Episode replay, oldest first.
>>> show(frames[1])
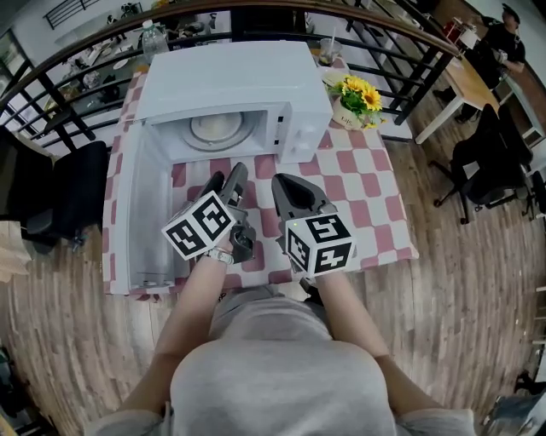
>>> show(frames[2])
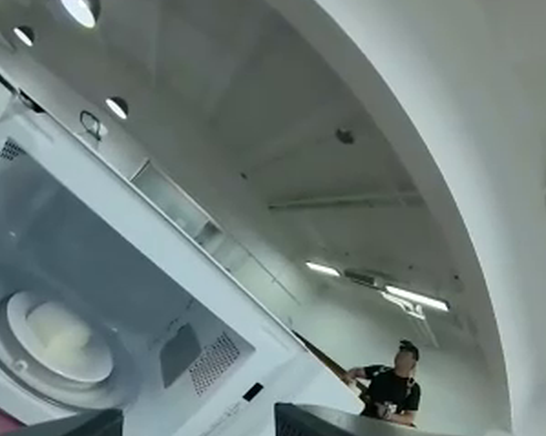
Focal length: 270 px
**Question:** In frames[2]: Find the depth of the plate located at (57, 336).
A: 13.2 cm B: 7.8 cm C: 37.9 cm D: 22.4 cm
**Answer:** D: 22.4 cm

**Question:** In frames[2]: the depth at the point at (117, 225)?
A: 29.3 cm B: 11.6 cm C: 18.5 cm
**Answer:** C: 18.5 cm

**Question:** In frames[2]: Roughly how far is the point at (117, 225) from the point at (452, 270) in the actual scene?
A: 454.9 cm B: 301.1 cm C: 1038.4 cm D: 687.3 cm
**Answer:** A: 454.9 cm

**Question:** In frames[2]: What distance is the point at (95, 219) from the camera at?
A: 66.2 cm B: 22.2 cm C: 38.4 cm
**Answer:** C: 38.4 cm

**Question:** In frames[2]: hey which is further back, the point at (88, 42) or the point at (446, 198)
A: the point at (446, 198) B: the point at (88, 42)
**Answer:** B: the point at (88, 42)

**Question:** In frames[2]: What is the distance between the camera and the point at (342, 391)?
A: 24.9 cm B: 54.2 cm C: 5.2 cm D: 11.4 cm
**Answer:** A: 24.9 cm

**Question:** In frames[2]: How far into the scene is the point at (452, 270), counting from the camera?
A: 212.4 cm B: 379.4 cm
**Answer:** B: 379.4 cm

